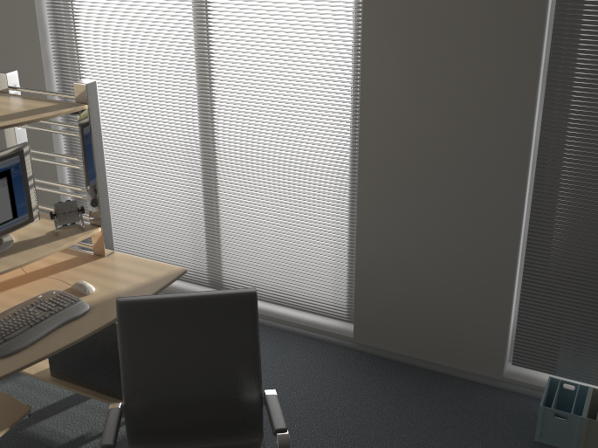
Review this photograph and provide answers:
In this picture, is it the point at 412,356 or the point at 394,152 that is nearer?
the point at 394,152

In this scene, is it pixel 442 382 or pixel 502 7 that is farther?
pixel 442 382

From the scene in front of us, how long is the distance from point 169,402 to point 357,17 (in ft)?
6.47

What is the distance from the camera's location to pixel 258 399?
2723mm

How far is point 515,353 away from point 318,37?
184cm

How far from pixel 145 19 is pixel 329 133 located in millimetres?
1206

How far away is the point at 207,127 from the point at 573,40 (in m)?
1.93

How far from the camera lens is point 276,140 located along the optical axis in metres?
4.08

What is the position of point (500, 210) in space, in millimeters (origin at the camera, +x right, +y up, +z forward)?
(927, 61, 3601)

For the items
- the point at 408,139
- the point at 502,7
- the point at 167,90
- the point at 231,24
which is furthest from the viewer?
the point at 167,90

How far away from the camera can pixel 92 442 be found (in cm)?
354

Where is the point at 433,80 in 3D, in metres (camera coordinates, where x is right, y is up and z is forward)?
(0.61, 0.65, 3.50)

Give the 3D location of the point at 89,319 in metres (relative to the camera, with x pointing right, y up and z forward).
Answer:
(-0.85, -0.39, 3.12)

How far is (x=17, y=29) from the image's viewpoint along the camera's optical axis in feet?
14.7

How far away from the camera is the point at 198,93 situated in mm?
4159

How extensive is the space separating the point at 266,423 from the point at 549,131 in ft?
6.08

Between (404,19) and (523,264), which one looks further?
(523,264)

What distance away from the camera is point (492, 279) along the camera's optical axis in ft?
12.3

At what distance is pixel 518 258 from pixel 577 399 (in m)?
0.70

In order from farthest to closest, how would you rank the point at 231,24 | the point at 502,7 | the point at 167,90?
the point at 167,90, the point at 231,24, the point at 502,7

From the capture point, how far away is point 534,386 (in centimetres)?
387

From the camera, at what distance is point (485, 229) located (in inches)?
144

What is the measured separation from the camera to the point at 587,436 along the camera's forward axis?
11.3 feet
